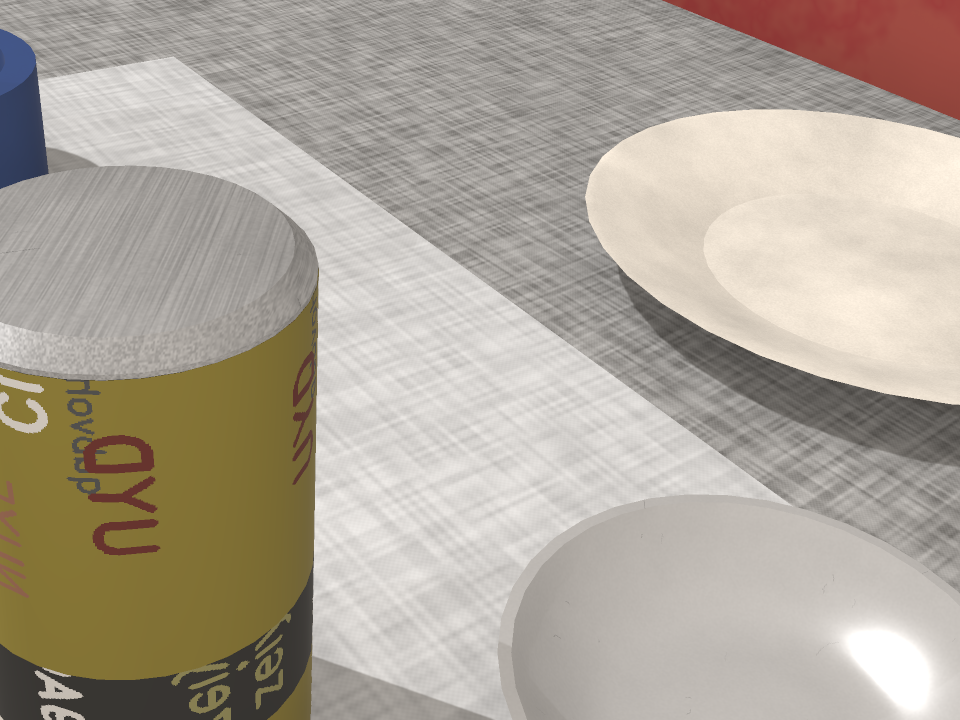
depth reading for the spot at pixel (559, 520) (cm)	35.1
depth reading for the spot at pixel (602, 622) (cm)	30.8
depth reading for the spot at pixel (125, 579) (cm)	21.2
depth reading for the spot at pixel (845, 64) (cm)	65.8
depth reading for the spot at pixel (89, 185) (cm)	22.9
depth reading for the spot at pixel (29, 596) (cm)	21.7
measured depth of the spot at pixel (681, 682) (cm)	30.0
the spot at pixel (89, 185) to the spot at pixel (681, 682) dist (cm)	17.4
